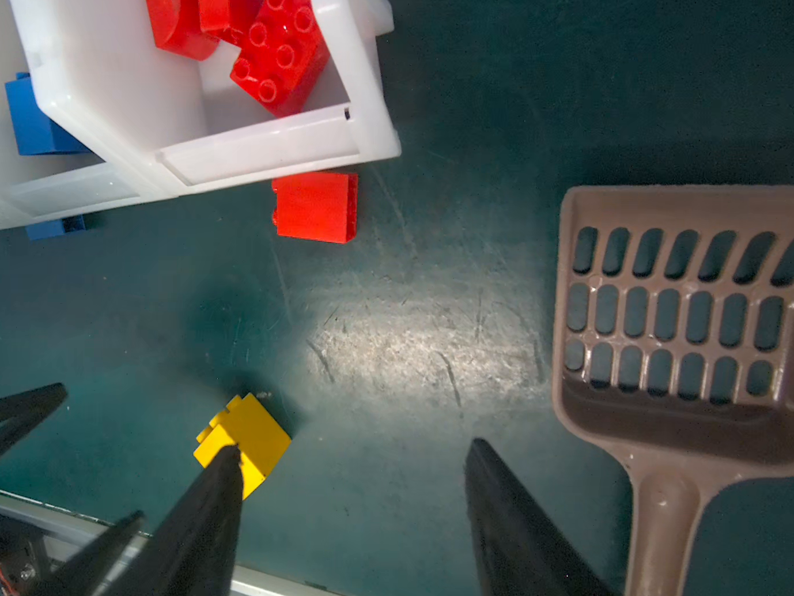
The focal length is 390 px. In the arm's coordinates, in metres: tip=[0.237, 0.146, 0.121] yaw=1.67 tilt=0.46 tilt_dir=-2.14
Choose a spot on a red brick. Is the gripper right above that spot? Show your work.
Red brick: at (315, 207)
Where the gripper would land: (421, 308)
Gap right in the image ≈ -0.052 m
Gap up in the image ≈ 0.047 m
Image right, in the arm's axes = (cos(yaw), sin(yaw)) = (cos(1.67), sin(1.67)) = (-0.099, 0.995)
Image up, in the arm's axes = (-sin(yaw), cos(yaw)) = (-0.995, -0.099)
Move = gap right × image right + gap up × image up = -0.052 × (-0.099, 0.995) + 0.047 × (-0.995, -0.099) = (-0.042, -0.056) m
Target = tip + move = (0.237, 0.146) + (-0.042, -0.056) = (0.195, 0.090) m
Distance to move = √((-0.042)² + (-0.056)²) = 0.070 m
Lined up (within 0.02 m)? 0.070 ≥ 0.02, so no
